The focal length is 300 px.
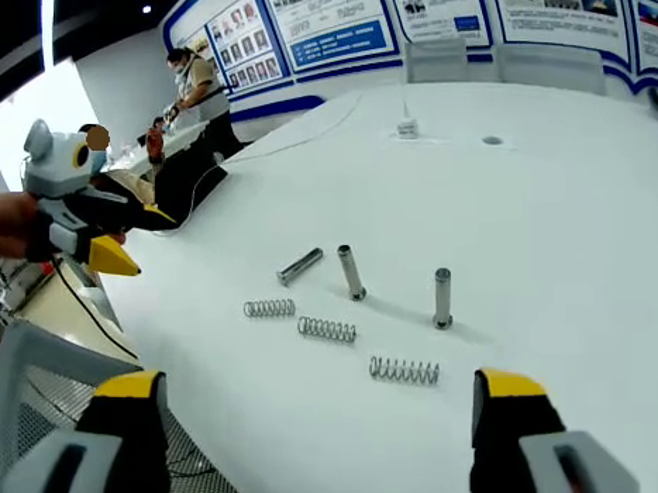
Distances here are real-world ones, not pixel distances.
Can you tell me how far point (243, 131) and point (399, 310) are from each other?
13.111 ft

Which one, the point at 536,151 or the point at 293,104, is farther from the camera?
the point at 293,104

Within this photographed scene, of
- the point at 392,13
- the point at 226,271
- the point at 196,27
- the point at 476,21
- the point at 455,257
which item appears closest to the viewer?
the point at 455,257

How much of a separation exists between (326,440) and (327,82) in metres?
2.847

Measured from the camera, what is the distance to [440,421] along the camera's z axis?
16.5 cm

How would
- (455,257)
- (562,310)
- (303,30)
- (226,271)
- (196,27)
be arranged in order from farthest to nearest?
(196,27)
(303,30)
(226,271)
(455,257)
(562,310)

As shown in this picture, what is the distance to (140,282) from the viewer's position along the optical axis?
418mm

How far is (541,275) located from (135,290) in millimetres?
538

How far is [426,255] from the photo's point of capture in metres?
0.294

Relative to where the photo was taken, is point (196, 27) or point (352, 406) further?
point (196, 27)

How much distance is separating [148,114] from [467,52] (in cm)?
421.5

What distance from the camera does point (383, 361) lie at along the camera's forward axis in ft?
0.713

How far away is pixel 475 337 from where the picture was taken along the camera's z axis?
206 millimetres

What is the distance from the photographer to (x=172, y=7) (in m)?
2.773

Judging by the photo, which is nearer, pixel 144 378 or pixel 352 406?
pixel 144 378

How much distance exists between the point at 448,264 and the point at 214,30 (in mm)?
3893

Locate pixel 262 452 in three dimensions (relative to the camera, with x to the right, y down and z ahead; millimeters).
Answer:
(-47, 153, 177)

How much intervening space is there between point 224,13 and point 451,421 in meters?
3.824

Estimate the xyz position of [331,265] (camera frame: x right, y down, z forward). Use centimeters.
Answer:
(0.3, 2.1, 32.4)

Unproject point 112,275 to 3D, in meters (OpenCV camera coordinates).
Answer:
(-0.426, 0.061, 0.469)

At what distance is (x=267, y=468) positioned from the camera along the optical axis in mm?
166

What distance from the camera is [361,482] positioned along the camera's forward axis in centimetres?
14.6

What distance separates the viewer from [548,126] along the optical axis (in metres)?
0.455
